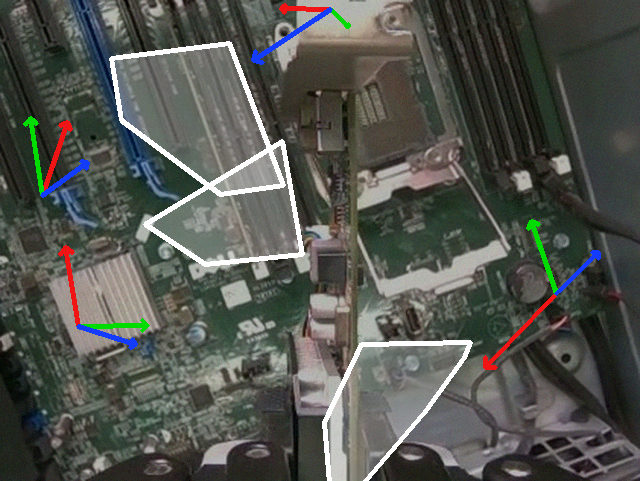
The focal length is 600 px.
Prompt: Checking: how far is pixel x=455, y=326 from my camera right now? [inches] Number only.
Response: 13

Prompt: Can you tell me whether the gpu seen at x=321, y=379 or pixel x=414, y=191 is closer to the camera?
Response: gpu seen at x=321, y=379

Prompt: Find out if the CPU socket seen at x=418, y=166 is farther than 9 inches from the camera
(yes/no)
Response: yes

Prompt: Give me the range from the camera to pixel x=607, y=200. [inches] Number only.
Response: 12

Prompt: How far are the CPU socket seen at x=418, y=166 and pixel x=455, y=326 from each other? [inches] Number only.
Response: 3

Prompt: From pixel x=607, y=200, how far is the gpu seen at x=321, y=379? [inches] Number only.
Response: 9

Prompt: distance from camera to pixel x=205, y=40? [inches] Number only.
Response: 11

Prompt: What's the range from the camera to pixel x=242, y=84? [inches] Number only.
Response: 11

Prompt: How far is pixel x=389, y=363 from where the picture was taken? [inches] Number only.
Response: 13

